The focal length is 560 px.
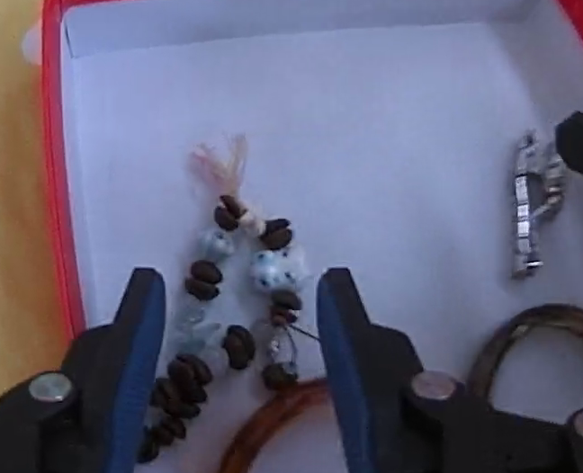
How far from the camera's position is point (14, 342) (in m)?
0.138

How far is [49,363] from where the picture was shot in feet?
0.454

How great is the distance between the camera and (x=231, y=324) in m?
0.154

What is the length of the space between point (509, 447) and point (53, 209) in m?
0.107

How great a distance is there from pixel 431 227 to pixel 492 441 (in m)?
0.114

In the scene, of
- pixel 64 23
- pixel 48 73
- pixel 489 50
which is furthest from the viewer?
pixel 489 50

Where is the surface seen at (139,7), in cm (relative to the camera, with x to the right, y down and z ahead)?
(-4.8, -7.1, 15.9)

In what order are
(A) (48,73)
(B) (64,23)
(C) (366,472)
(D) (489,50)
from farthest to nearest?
(D) (489,50) → (B) (64,23) → (A) (48,73) → (C) (366,472)

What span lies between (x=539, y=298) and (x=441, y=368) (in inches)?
1.84

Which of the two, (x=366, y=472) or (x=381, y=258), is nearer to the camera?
(x=366, y=472)

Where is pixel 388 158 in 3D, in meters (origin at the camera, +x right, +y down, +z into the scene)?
(0.033, -0.026, 0.186)

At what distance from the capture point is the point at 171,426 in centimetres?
13.9

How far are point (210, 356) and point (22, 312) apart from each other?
0.054 metres

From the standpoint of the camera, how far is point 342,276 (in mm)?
117

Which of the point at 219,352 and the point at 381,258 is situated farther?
the point at 381,258

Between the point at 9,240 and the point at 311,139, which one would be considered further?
the point at 311,139

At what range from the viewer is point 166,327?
0.150 metres

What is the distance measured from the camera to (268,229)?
16.3 cm

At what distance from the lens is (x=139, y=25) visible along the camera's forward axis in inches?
6.51

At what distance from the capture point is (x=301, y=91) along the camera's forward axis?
0.186 m

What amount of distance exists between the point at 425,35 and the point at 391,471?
179 millimetres

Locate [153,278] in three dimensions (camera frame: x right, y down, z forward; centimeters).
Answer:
(-2.9, 0.9, 11.4)

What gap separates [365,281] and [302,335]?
1.06 inches
